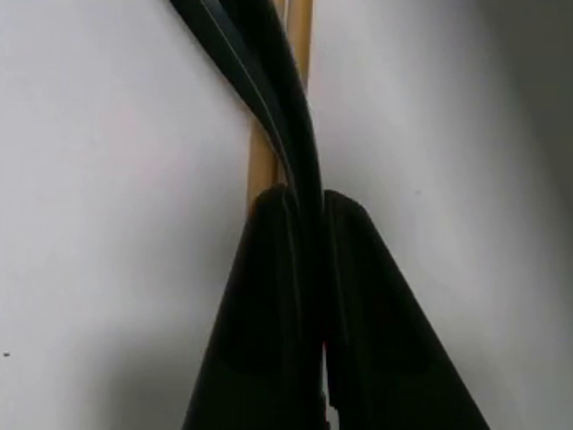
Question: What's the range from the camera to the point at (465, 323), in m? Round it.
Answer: Approx. 0.16 metres

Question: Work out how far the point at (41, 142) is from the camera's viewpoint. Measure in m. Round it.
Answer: Approx. 0.13 metres

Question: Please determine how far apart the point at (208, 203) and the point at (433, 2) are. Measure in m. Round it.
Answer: Approx. 0.09 metres

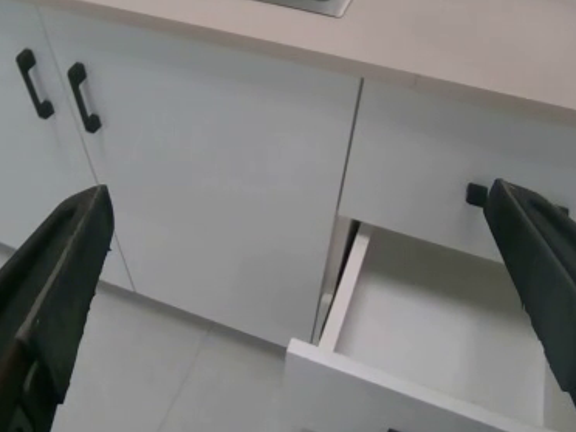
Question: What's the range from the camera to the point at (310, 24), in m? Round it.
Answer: Approx. 0.51 metres

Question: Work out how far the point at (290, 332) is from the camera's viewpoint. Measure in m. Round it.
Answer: Approx. 0.91 metres

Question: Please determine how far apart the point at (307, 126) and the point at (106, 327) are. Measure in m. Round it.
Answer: Approx. 0.72 metres

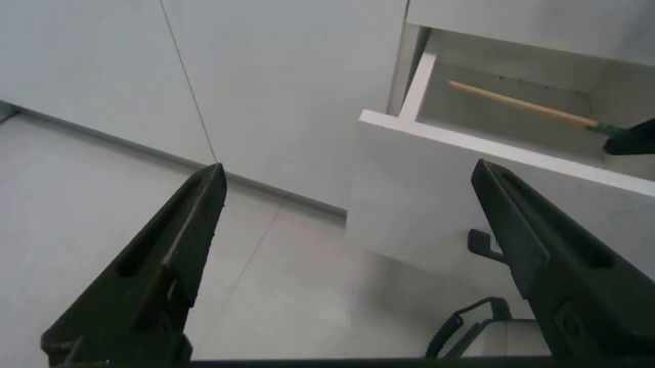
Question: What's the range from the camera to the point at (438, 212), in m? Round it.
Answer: Approx. 0.34 metres

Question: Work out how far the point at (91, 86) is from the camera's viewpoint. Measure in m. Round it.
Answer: Approx. 0.74 metres

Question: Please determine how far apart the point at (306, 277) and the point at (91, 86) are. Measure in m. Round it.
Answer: Approx. 0.63 metres

